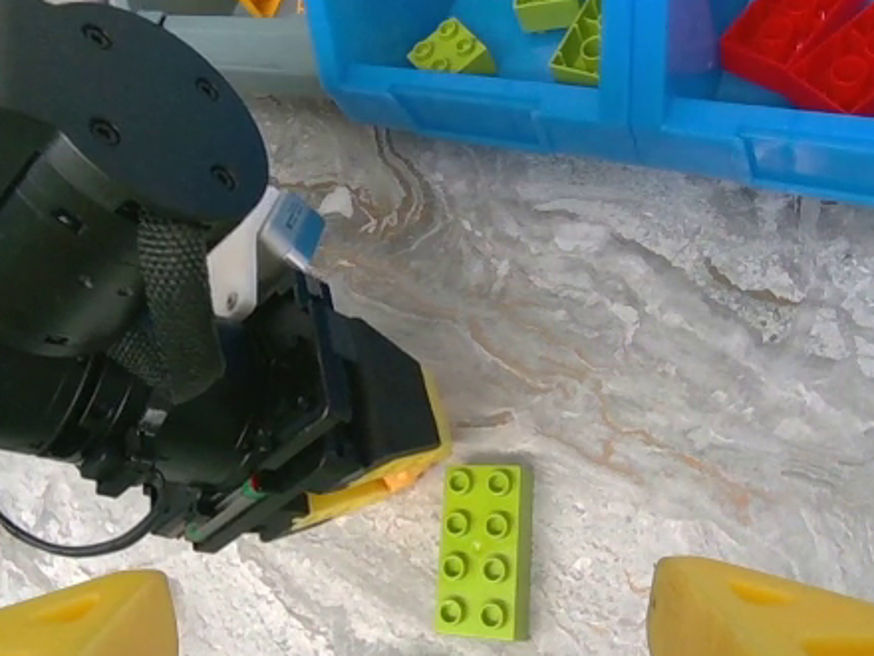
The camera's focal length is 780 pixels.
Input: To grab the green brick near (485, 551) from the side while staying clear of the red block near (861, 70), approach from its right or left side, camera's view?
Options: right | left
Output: left
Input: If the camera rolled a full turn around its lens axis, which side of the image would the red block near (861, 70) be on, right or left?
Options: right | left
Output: right
